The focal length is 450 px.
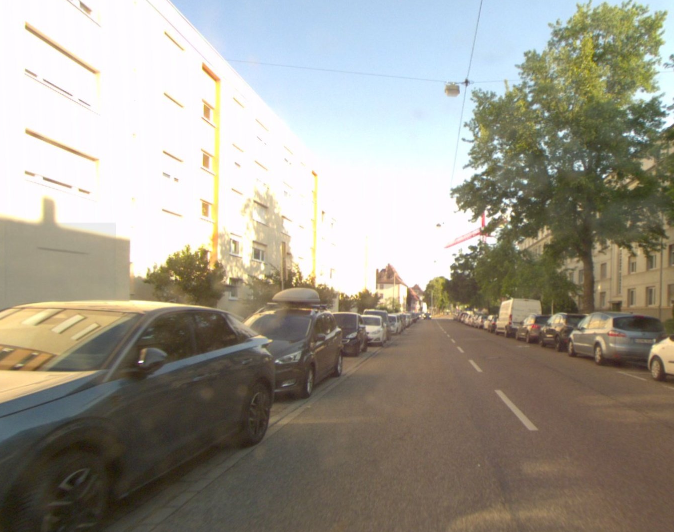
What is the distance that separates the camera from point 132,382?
357cm

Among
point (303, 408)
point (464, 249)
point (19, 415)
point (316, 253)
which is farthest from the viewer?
point (464, 249)

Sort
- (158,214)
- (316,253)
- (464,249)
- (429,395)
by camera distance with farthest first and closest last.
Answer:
(464,249), (316,253), (158,214), (429,395)

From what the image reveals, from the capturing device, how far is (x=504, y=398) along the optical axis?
7.87 m

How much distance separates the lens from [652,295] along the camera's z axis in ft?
110

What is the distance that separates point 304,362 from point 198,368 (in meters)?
3.98

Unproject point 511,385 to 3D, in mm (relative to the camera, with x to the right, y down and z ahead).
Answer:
(3850, 2600, 9233)

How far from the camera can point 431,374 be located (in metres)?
11.5

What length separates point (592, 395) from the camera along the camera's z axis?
25.5ft

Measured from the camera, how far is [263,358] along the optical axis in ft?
19.5

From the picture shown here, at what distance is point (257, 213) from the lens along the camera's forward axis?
111 feet

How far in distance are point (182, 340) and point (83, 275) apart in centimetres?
1344

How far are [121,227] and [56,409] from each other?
1550cm

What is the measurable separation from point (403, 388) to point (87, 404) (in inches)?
289

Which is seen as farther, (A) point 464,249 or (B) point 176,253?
(A) point 464,249

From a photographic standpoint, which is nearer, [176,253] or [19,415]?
[19,415]

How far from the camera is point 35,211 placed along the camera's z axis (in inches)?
568

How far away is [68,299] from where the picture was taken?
602 inches

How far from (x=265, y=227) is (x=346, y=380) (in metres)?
24.3

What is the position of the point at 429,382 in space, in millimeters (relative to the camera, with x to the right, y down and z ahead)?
(2214, 2722, 10215)

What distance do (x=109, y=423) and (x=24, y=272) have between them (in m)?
13.3

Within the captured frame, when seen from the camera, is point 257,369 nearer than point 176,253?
Yes

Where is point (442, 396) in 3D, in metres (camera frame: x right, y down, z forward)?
(2.11, 2.57, 8.53)
